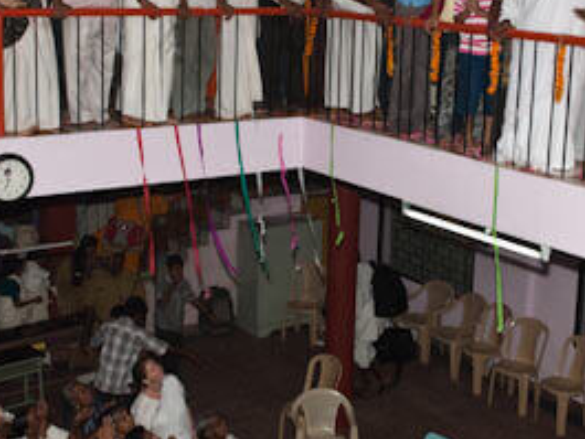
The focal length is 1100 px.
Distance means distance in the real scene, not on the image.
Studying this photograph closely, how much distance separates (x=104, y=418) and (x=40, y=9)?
2793 millimetres

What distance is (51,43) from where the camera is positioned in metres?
7.76

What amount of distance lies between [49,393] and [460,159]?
530 centimetres

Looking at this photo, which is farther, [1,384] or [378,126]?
[1,384]

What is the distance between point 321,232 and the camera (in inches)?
537

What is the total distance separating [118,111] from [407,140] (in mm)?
2279

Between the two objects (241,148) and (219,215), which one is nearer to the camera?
(241,148)

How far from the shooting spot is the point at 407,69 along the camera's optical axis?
7.92 metres

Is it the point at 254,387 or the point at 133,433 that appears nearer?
the point at 133,433

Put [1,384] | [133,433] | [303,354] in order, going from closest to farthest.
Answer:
[133,433] < [1,384] < [303,354]

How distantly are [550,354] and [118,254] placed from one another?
15.6 feet

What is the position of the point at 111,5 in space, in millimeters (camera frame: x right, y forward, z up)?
(-1312, 7939, 1552)

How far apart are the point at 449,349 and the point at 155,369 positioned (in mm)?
5575

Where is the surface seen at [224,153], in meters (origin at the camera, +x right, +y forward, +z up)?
(-0.54, 8.63, 0.52)

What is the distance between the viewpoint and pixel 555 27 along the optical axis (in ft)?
22.3

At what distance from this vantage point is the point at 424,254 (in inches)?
504

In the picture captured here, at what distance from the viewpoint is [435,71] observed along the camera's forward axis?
7.50 m

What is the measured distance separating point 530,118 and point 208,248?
705cm

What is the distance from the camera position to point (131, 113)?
825cm

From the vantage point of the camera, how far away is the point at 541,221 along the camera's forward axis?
689cm

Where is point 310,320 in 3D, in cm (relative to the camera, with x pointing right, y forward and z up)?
(21, 1282, -118)

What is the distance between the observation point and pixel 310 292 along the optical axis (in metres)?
12.9

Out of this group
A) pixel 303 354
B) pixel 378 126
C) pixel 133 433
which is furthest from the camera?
pixel 303 354
